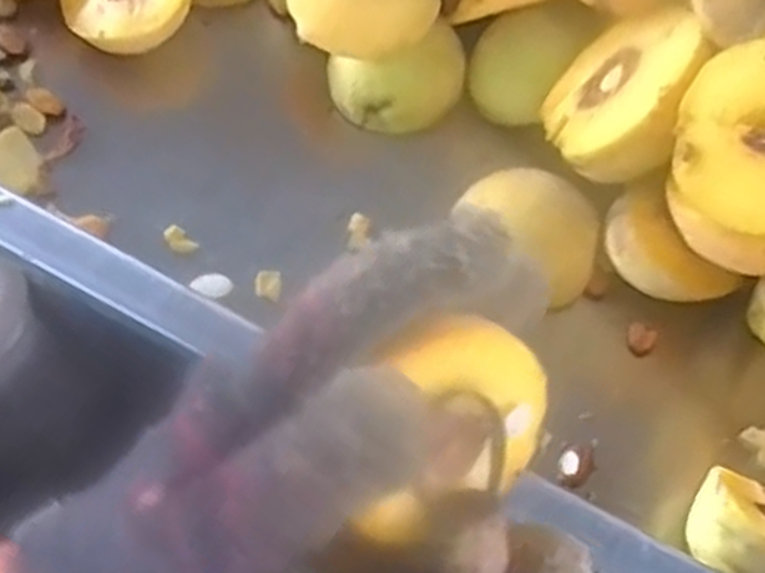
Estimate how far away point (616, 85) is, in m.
0.37
